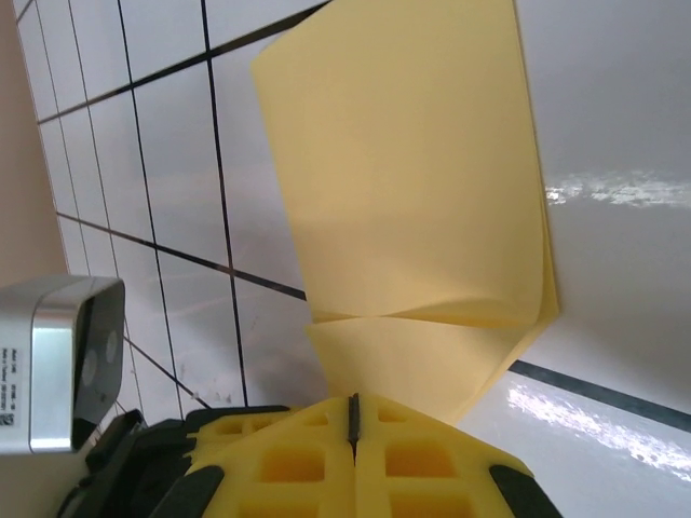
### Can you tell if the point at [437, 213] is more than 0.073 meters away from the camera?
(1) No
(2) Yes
2

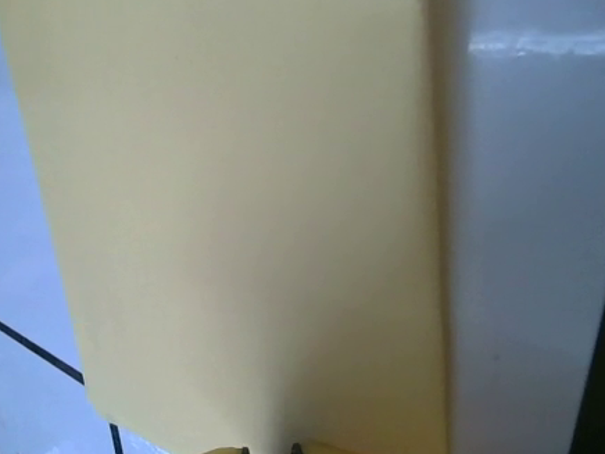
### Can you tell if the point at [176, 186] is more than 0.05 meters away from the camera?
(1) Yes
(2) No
1

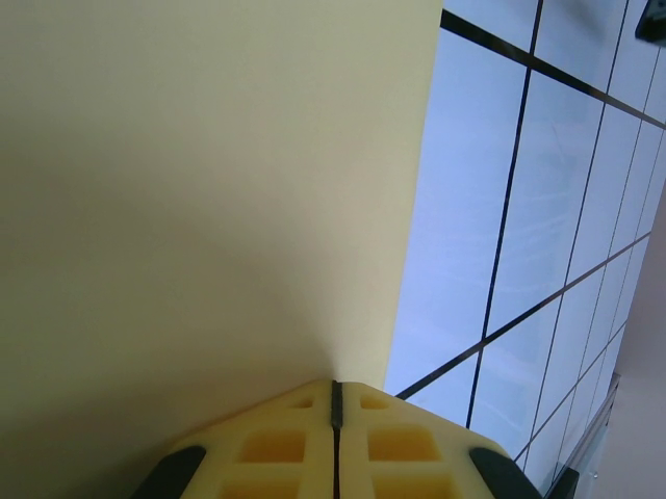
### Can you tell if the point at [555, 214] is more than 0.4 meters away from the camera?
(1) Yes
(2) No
2

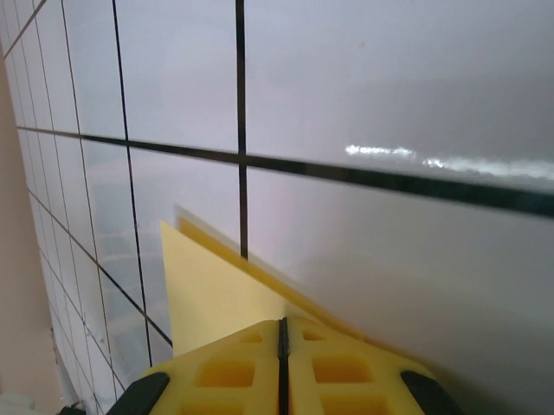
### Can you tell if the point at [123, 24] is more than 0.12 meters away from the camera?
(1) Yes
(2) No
1

